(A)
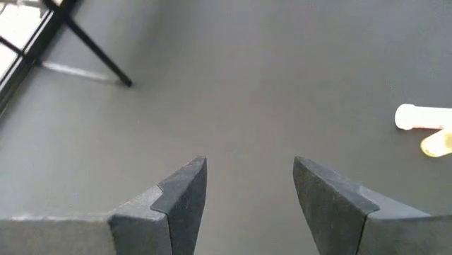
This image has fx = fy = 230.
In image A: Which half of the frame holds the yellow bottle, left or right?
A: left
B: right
B: right
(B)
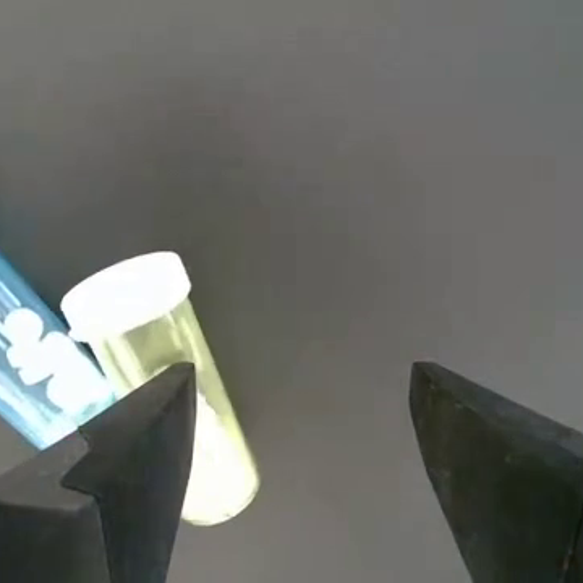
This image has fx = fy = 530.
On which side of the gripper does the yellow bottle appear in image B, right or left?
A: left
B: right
A: left
